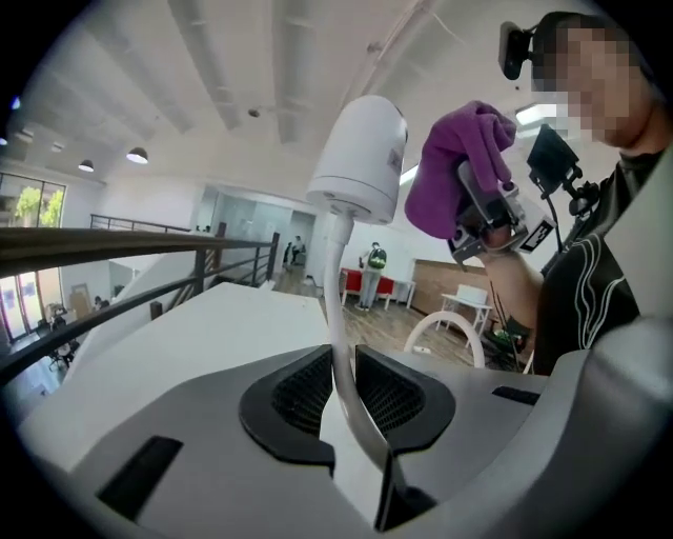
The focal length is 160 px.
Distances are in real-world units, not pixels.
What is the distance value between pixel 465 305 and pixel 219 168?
23.033 ft

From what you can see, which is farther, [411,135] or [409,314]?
[409,314]

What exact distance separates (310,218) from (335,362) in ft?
23.074

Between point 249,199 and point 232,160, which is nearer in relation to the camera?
point 232,160

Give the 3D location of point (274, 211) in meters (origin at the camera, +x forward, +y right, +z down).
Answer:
(5.591, -2.558, -2.124)

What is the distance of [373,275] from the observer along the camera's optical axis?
373.0cm

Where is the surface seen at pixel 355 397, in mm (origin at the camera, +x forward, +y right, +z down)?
(87, 9, 87)

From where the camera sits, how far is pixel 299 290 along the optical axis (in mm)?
4219

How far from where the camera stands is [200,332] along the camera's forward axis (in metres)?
0.393

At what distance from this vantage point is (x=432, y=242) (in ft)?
13.199

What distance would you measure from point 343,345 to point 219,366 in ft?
1.378

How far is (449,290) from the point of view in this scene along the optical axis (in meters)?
3.391

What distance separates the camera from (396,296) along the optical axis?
4.818m

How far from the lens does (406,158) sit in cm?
310.4

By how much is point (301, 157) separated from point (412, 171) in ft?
9.835

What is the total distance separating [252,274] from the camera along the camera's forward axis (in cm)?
218.3

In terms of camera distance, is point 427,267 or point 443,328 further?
point 427,267

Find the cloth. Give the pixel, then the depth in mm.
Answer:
[452,158], 123 mm

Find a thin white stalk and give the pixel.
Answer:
[334,317]
